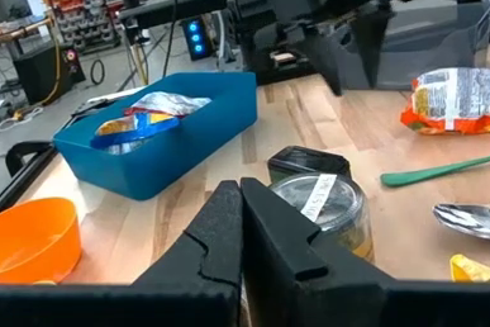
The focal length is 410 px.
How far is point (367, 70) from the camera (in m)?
0.422
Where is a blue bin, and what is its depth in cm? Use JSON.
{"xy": [137, 173], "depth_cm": 46.6}
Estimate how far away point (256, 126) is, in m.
0.589
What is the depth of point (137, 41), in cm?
130.9
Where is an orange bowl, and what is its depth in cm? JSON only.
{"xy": [44, 252], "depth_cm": 35.8}
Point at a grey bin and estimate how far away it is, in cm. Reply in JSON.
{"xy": [452, 43], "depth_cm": 50.5}
